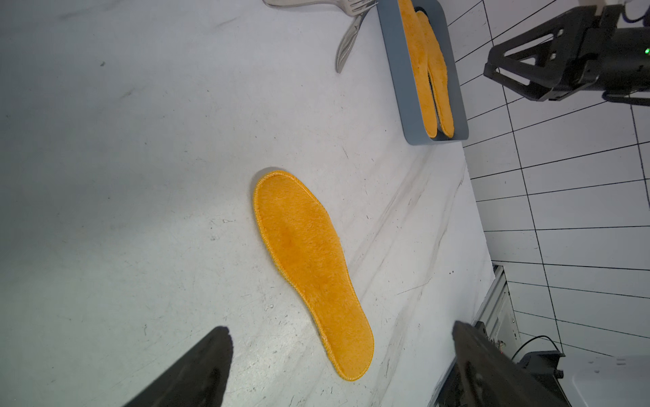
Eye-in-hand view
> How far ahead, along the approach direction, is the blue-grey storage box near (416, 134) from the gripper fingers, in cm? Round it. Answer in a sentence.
Measured along the approach axis, the fingertips are short of the blue-grey storage box by 33cm.
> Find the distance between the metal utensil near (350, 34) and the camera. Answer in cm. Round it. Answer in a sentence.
Seen from the camera, the metal utensil near (350, 34) lies at a depth of 33cm.
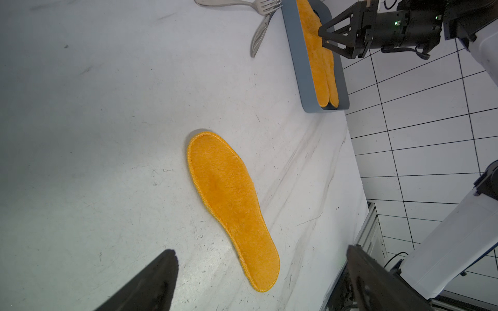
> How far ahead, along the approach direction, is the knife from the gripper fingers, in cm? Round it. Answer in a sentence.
Measured along the approach axis, the fingertips are short of the knife by 33cm.
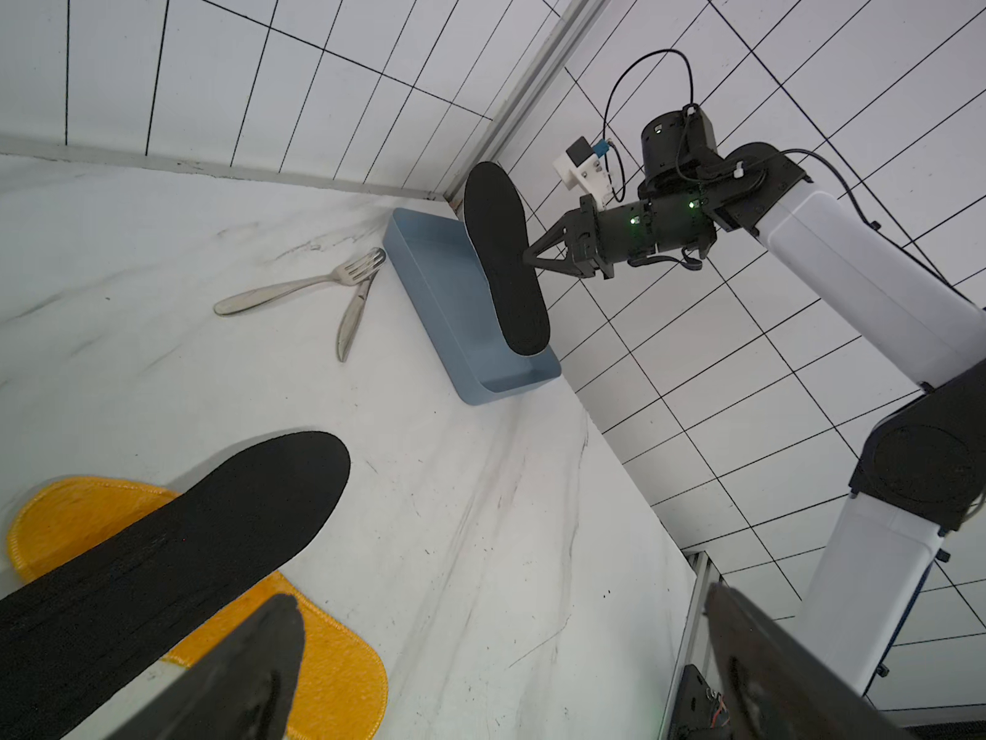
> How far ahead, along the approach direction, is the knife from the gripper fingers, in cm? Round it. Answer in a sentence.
Measured along the approach axis, the fingertips are short of the knife by 36cm.
